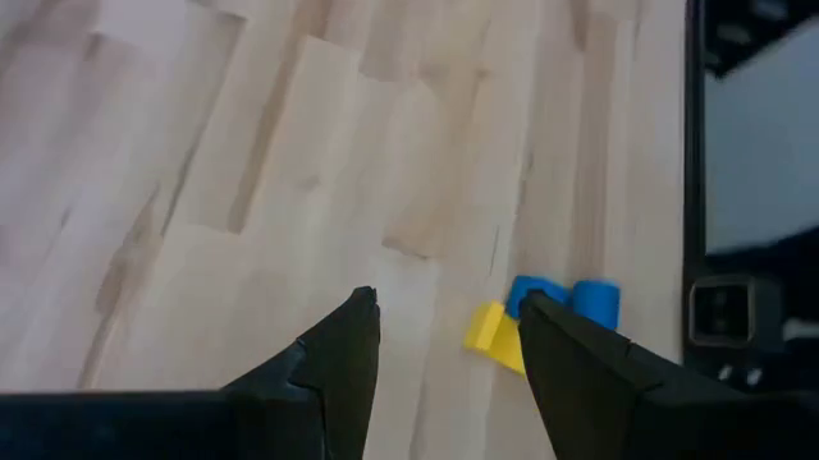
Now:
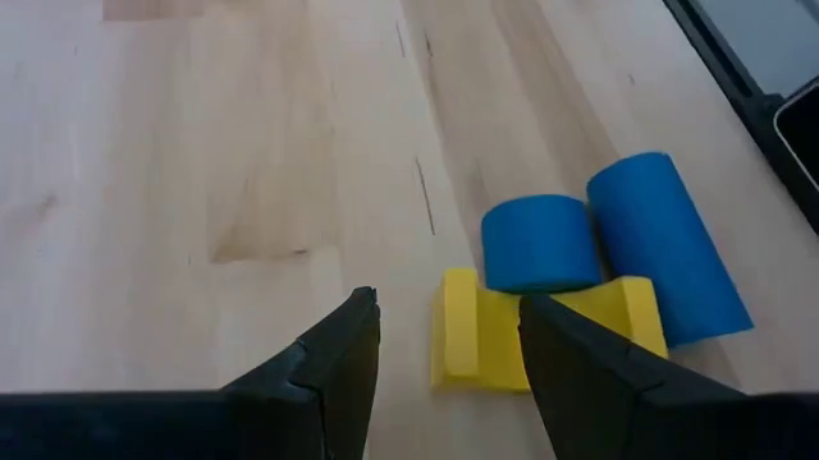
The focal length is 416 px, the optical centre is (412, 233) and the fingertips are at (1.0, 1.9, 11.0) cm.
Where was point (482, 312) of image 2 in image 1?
[497, 325]
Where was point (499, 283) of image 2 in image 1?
[510, 315]
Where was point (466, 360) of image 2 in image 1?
[484, 342]
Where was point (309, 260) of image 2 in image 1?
[427, 265]
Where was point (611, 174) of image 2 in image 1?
[586, 288]
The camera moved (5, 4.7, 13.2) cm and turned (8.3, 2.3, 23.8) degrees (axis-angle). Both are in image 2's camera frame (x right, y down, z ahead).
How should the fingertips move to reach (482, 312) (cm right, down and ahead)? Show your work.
Match in image 1: (497, 325)
Lens distortion: small
With the camera's turn undone = (497, 325) rotated by (-8.3, -2.3, -23.8) degrees = (526, 347)
Shift in x = 526 - 482 = 44 px
Pixels from centre = 526 - 412 = 114 px
Depth = (focal length * move right - pixels from centre * move ahead) / shift = (416 * 5 - 114 * 13.2) / 44 = (2080 - 1504.8) / 44 = 575.2 / 44 = 13.1 cm
Right of the camera = (x - centre x) * depth / focal length = (482 - 412) * 13.1 / 416 = 2.2 cm
Down from the camera = (y - centre y) * depth / focal length = (312 - 233) * 13.1 / 416 = 2.5 cm
Offset = (right, down, depth) - fingertips = (2.2, 2.5, 13.1) - (1.0, 1.9, 11.0) = (1.2, 0.6, 2.1) cm
Would the fingertips close on that exact spot? no
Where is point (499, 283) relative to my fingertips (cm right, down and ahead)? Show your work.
Match in image 1: (510, 315)
Lens distortion: small
With the camera's turn undone = (510, 315) rotated by (-8.3, -2.3, -23.8) degrees = (534, 332)
Shift in y = 332 - 283 = 49 px
Pixels from centre = 332 - 233 = 99 px
Depth = (focal length * move down - pixels from centre * move ahead) / shift = (416 * 4.7 - 99 * 13.2) / 49 = (1955.2 - 1306.8) / 49 = 648.4 / 49 = 13.2 cm
Right of the camera = (x - centre x) * depth / focal length = (499 - 412) * 13.2 / 416 = 2.8 cm
Down from the camera = (y - centre y) * depth / focal length = (283 - 233) * 13.2 / 416 = 1.6 cm
Offset = (right, down, depth) - fingertips = (2.8, 1.6, 13.2) - (1.0, 1.9, 11.0) = (1.8, -0.3, 2.2) cm
Would the fingertips close on that exact spot? no
